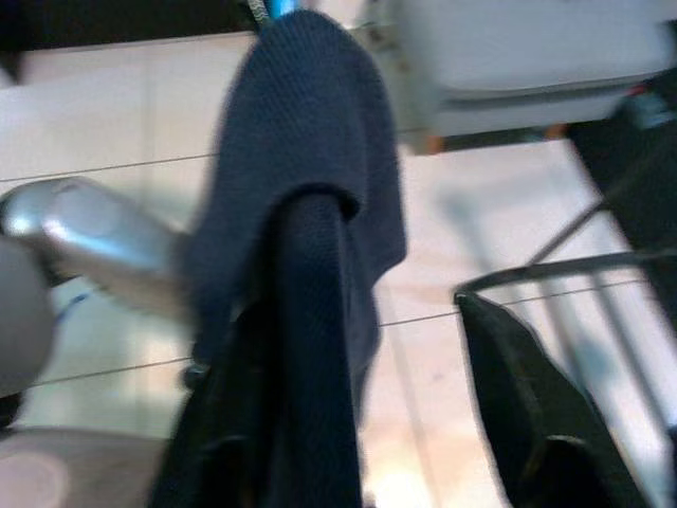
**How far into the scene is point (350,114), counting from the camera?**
Approx. 9.1cm

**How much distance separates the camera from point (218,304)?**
Approx. 10.0cm

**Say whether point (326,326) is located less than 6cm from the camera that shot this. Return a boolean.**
False

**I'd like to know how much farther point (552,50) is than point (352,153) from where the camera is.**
Approx. 78.3cm

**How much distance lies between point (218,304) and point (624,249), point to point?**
Approx. 117.8cm

